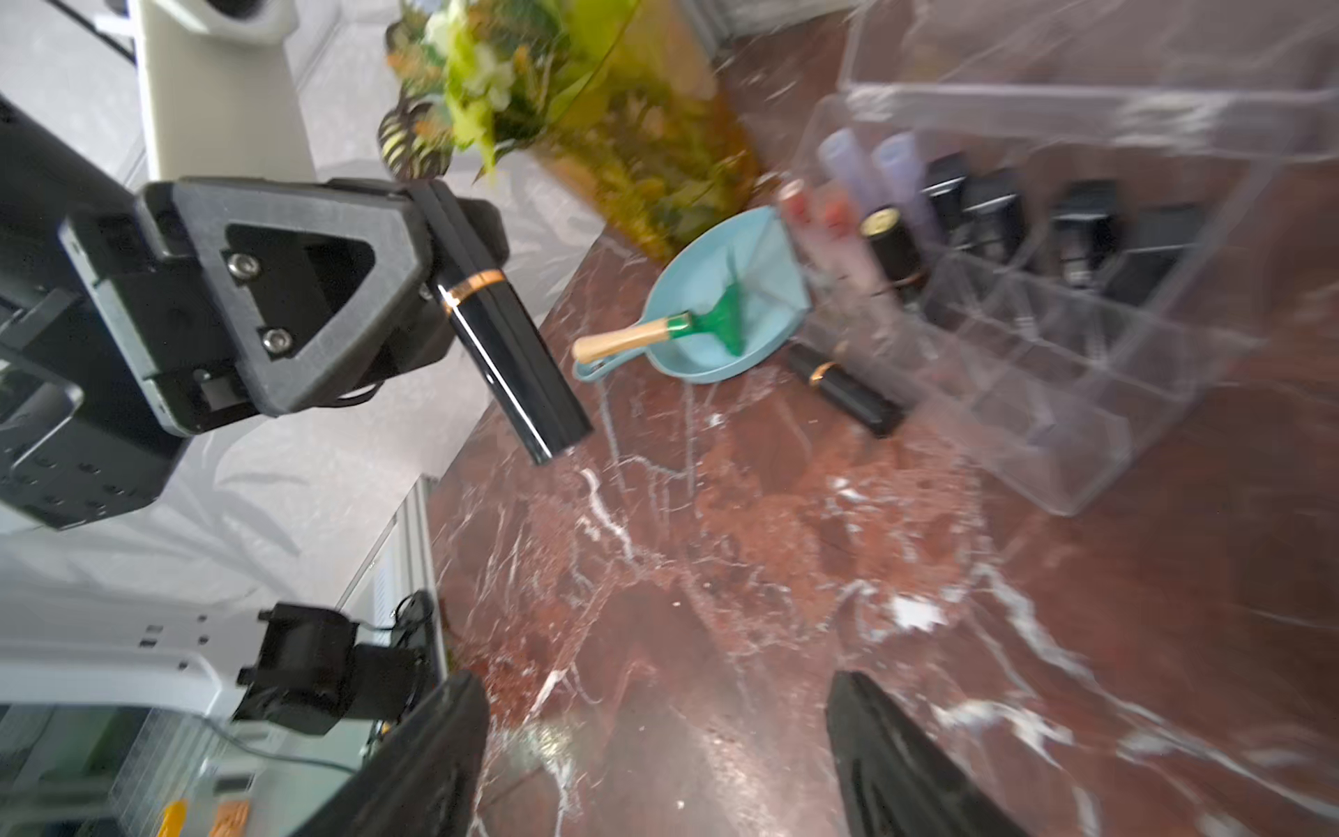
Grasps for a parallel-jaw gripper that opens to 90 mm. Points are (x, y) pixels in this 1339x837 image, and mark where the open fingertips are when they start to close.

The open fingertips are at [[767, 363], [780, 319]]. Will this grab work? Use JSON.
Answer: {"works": false, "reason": "slips"}

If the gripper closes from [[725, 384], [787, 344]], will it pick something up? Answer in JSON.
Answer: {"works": false, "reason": "too_narrow"}

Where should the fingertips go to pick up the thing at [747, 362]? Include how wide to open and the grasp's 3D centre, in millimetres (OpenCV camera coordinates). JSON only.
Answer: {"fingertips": [[745, 340], [767, 391]], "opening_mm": 52, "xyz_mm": [73, -38, 338]}

